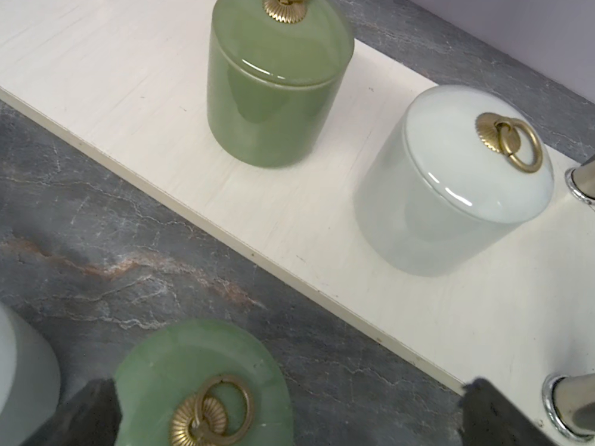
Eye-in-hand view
- If the frame were rotated by two half-turns, where would the glossy white ceramic canister near column 458, row 179 sit relative to the green canister near column 279, row 30, left or right?
- right
- Should a gripper that must stay clear of the glossy white ceramic canister near column 458, row 179 avoid moving right from the green canister near column 279, row 30, as seen by the camera?
- yes
- If the photo is trimmed a little at a time from the bottom, which of the green canister near column 279, row 30 or the glossy white ceramic canister near column 458, row 179 gets cut off first?
- the glossy white ceramic canister
